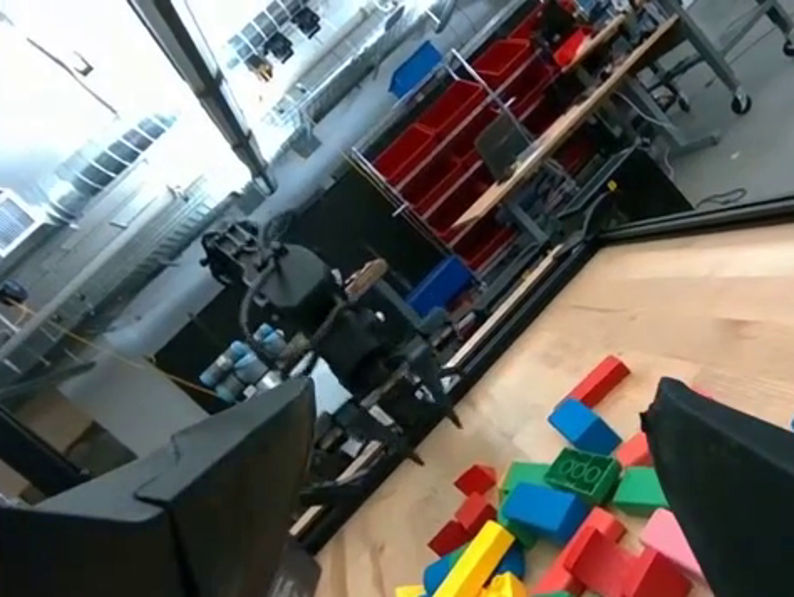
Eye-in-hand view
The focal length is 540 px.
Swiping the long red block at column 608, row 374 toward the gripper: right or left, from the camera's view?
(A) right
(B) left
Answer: B
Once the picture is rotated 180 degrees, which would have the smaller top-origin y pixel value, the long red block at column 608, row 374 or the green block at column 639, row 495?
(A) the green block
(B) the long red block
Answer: A
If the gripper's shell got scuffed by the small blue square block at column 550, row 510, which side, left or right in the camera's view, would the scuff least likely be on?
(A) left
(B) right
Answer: A
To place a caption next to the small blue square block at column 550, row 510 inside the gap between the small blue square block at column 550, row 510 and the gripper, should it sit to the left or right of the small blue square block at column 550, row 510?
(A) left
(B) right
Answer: A
